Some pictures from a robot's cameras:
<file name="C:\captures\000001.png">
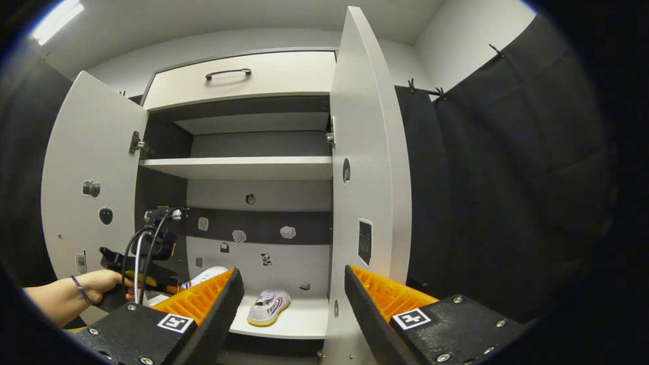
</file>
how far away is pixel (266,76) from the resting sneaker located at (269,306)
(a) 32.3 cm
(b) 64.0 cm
(b)
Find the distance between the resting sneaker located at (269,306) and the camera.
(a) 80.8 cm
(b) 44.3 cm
(b)
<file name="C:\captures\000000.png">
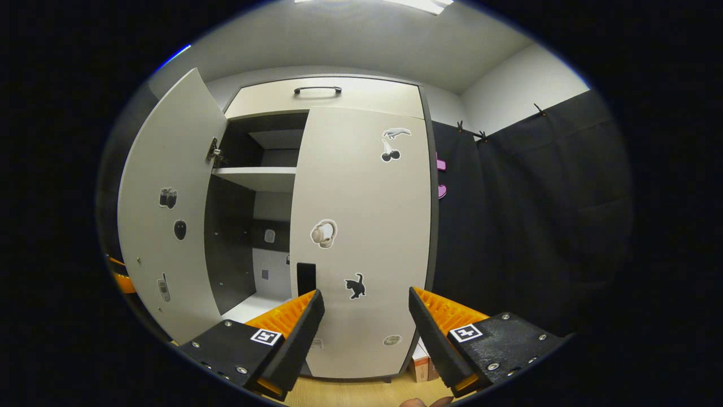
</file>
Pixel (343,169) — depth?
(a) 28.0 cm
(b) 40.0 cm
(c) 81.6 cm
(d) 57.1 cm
(a)
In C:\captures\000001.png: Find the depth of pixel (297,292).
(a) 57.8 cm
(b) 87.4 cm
(a)
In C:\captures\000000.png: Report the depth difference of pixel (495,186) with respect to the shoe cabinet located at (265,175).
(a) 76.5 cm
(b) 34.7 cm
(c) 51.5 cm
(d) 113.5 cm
(b)
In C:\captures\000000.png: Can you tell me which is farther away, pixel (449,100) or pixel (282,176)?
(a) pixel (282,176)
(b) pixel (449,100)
(b)
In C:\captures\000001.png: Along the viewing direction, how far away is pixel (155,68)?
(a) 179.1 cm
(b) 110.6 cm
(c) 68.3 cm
(b)
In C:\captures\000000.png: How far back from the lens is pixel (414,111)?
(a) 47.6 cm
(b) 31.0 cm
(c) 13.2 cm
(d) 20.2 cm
(b)
